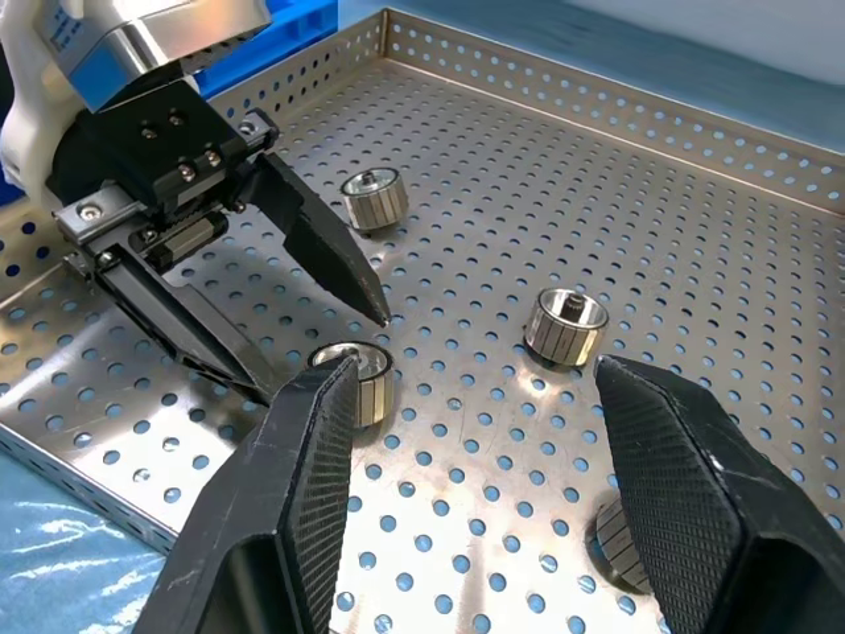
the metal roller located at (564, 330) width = 3.3 cm
